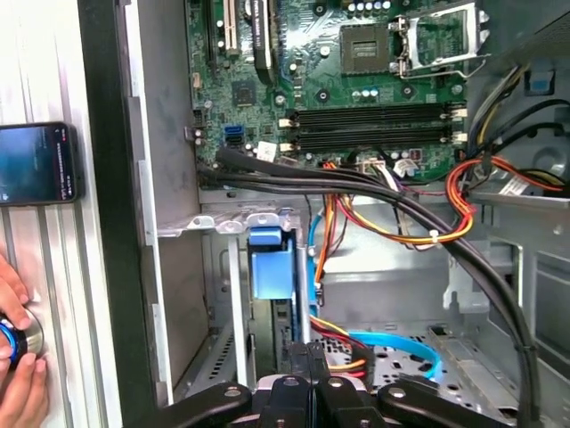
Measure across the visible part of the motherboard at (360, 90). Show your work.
Physical span ≈ 24.6 cm
Opposite edges: (191, 90), (466, 90)
Span in pixels = 466 - 191 = 275 px
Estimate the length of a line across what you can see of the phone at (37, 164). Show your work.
Physical span ≈ 8.0 cm
Opposite edges: (36, 123), (39, 205)
Span in pixels = √((39 - 36)² + (205 - 123)²) = 82 px
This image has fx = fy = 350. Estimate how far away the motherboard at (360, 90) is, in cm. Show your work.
Distance = focal length × physical span / span in pixels = 350 × 24.6 / 275 = 31.3 cm
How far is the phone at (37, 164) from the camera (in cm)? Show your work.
Distance = focal length × physical span / span in pixels = 350 × 8.0 / 82 = 34.1 cm
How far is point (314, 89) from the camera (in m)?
0.317
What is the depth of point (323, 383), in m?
0.117
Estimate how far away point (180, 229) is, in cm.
19.7
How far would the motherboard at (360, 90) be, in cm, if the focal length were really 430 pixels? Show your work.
Distance = focal length × physical span / span in pixels = 430 × 24.6 / 275 = 38.5 cm
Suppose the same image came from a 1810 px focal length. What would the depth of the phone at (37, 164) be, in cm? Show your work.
Distance = focal length × physical span / span in pixels = 1810 × 8.0 / 82 = 176.6 cm
